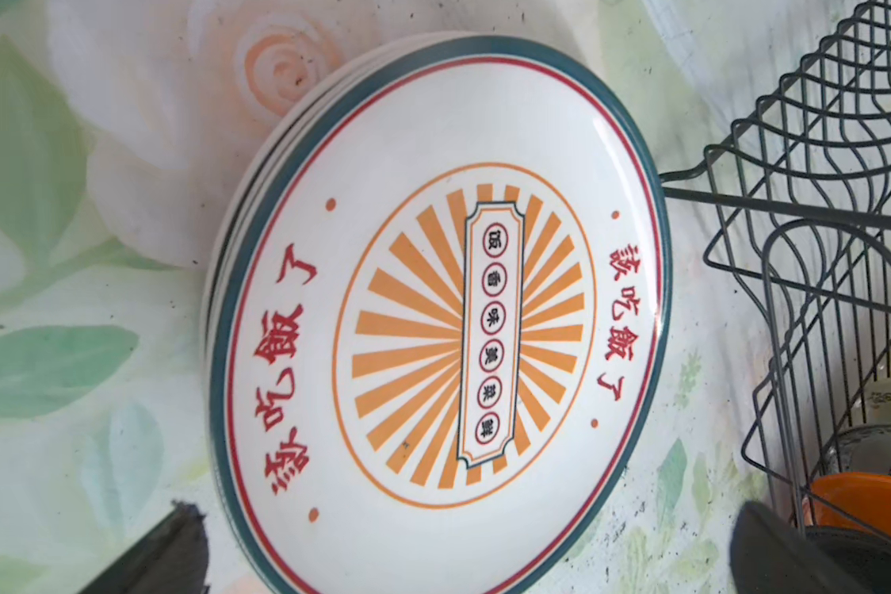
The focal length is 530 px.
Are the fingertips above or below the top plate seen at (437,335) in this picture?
below
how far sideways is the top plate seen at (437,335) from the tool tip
left 0.010 m
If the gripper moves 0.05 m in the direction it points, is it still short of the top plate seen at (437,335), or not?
yes
